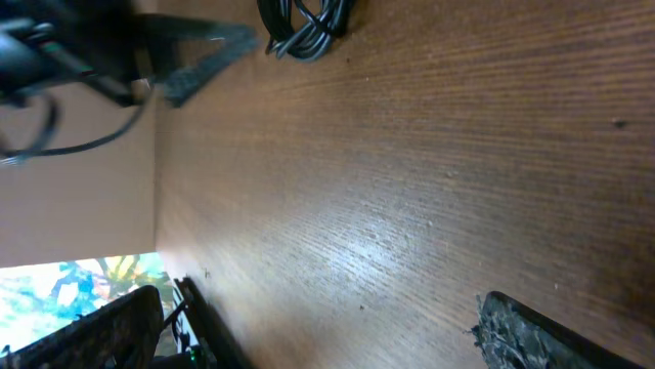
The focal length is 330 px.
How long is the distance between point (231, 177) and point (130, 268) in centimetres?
240.8

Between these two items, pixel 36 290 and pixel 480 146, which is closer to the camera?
pixel 480 146

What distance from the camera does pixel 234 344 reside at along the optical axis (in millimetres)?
338

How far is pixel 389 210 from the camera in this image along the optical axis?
0.159 m

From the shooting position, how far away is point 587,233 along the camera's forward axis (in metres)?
0.095

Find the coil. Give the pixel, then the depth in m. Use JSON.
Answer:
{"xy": [308, 26], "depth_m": 0.200}

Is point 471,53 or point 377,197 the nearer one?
point 471,53

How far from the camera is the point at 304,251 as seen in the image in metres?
0.223

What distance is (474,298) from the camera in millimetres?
123

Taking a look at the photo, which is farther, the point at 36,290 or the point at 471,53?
the point at 36,290

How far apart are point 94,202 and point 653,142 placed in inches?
34.33

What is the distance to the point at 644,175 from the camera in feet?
0.278

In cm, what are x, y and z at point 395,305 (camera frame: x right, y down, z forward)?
(3.3, 5.8, 15.6)

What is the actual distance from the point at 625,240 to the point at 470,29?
0.281 ft

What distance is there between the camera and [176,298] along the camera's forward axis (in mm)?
489

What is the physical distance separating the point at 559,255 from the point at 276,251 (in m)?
0.194

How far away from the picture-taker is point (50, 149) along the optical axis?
67.3 centimetres

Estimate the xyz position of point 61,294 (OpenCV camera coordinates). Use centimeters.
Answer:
(-169.1, 71.3, 211.6)
